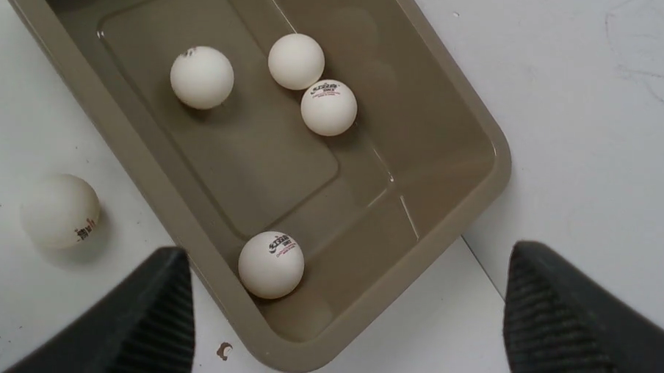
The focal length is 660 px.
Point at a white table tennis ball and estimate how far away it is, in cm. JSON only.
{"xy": [202, 70], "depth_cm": 41.6}
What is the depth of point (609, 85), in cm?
39.1
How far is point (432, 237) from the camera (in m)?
0.39
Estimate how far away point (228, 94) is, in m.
0.43
